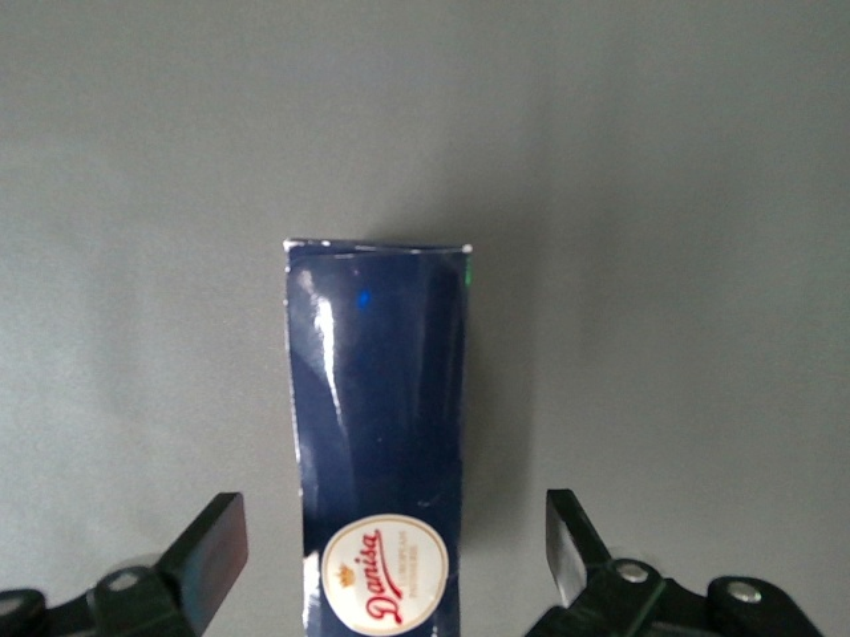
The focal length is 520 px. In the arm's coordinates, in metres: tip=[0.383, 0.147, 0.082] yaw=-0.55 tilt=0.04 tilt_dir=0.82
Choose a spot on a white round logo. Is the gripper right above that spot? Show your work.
White round logo: pixel (385, 563)
Where the gripper would land: (390, 490)
Offset right in the picture ≈ 0.001 m
Offset up in the picture ≈ -0.003 m
Picture right, in the arm's axes = (cos(yaw), sin(yaw)) = (cos(-0.55), sin(-0.55)) = (0.853, -0.523)
Picture up, in the arm's axes = (-sin(yaw), cos(yaw)) = (0.523, 0.853)
Move = offset right · picture right + offset up · picture up = 0.001 · (0.853, -0.523) + (-0.003) · (0.523, 0.853) = (-0.001, -0.003) m
Target = tip + move = (0.383, 0.147) + (-0.001, -0.003) = (0.382, 0.144) m
Distance to move = √((-0.001)² + (-0.003)²) = 0.003 m
Lined up (within 0.02 m)? 0.003 < 0.02, so yes
